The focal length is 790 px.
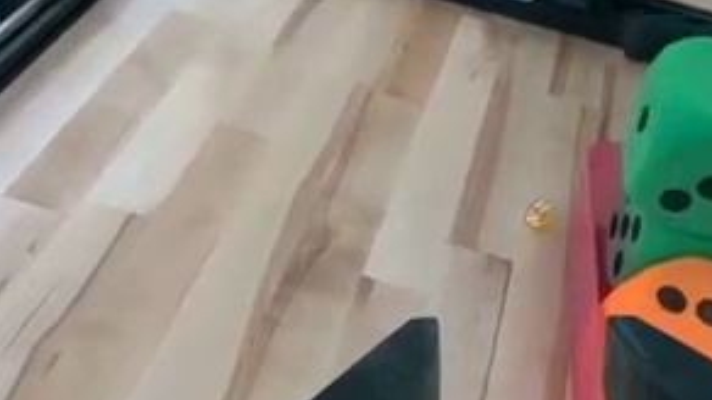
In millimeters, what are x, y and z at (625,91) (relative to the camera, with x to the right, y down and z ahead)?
(225, -91, 637)

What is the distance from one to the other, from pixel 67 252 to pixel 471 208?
0.249 meters

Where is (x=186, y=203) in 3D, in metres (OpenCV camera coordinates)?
(-0.103, 0.002, 0.509)

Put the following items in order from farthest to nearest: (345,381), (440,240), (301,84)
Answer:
1. (301,84)
2. (440,240)
3. (345,381)

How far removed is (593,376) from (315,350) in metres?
0.153

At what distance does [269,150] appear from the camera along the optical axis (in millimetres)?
549

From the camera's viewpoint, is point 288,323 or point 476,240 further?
point 476,240

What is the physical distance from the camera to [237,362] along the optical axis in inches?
17.03

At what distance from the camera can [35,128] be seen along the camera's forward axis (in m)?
0.542

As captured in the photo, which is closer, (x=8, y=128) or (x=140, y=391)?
(x=140, y=391)

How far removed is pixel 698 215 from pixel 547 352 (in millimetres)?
126

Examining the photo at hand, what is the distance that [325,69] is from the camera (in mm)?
616

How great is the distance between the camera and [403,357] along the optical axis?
9.0cm

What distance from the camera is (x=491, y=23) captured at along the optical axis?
686 millimetres

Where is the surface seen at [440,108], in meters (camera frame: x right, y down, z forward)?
(0.065, -0.069, 0.596)

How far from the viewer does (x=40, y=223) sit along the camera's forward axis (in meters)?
0.487

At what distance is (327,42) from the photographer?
642 mm

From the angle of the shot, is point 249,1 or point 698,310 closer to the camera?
point 698,310

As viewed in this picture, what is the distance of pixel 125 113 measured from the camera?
0.560 m

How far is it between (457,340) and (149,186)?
21.6cm

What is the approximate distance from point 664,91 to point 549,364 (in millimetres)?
173

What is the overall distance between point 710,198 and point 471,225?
17.8cm

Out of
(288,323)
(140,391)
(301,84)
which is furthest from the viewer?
(301,84)
